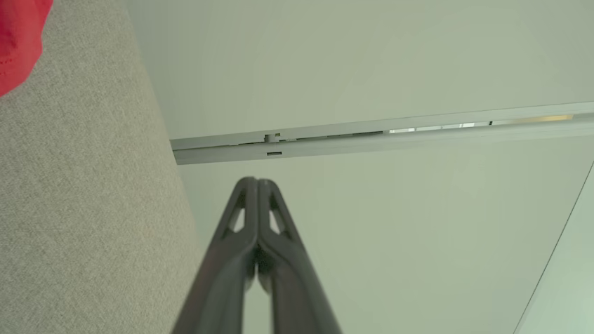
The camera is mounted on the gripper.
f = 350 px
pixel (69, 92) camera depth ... 21 cm
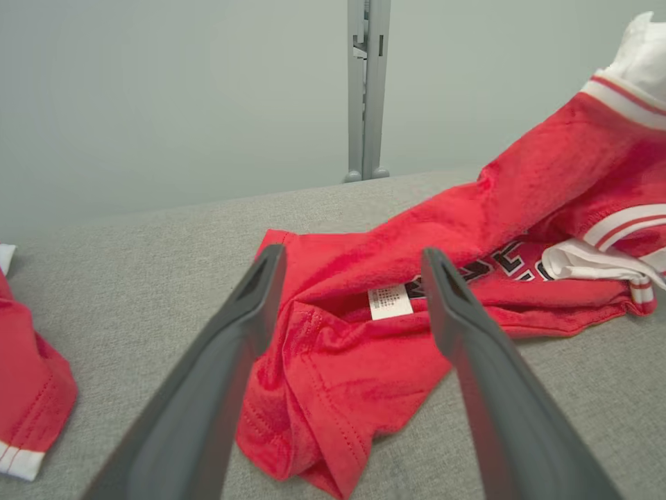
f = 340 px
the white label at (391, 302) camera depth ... 21 cm
